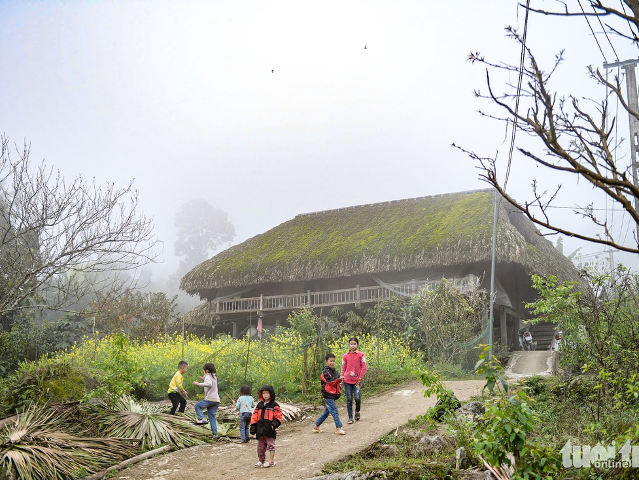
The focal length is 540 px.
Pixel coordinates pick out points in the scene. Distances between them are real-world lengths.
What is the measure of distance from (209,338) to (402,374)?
1133 centimetres

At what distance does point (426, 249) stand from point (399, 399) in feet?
25.9

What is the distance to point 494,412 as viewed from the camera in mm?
4253

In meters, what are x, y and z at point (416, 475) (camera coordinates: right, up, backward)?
(0.88, -2.14, -4.92)

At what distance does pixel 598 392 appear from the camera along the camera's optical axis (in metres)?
6.21

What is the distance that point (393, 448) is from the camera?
6320 mm

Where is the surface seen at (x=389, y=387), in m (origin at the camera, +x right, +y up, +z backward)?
(1.47, -3.11, -11.39)

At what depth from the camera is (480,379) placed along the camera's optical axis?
12.2 m

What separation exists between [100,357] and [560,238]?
2749cm

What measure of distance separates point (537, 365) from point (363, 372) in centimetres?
813

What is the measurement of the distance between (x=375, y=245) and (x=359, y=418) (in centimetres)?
1078

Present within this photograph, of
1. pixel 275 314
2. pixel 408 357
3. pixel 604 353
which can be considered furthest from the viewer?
pixel 275 314

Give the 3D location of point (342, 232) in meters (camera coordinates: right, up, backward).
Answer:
(0.89, 0.28, -21.08)

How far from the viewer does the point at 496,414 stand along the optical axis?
13.8 ft

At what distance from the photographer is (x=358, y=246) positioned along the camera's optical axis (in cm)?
1920

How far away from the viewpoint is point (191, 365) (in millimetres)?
11176

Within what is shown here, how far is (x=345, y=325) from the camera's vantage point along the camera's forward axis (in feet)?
55.0

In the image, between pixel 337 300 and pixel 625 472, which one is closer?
pixel 625 472

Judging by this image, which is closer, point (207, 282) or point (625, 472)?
point (625, 472)

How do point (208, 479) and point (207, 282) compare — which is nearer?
point (208, 479)

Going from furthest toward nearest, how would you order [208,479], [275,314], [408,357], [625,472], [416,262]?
[275,314], [416,262], [408,357], [208,479], [625,472]

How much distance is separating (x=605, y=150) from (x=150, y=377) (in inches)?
378

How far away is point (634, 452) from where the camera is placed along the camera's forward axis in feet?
13.2
